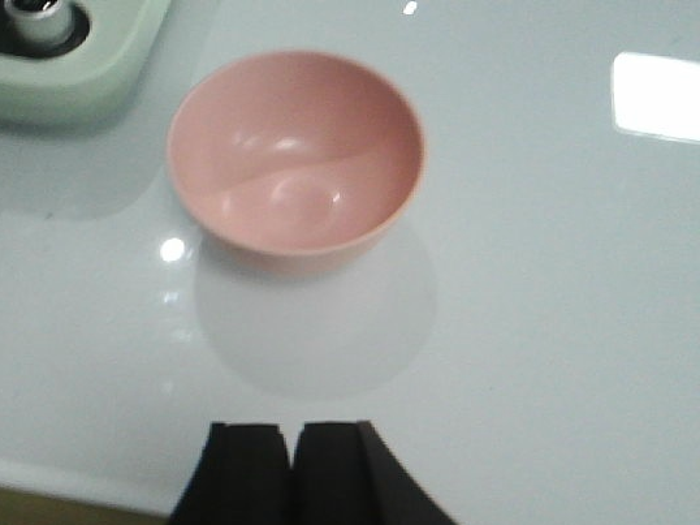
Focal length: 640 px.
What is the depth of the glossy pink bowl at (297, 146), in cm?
34.7
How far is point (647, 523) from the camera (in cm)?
30.1
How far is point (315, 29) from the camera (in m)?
0.47
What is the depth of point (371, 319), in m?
0.35
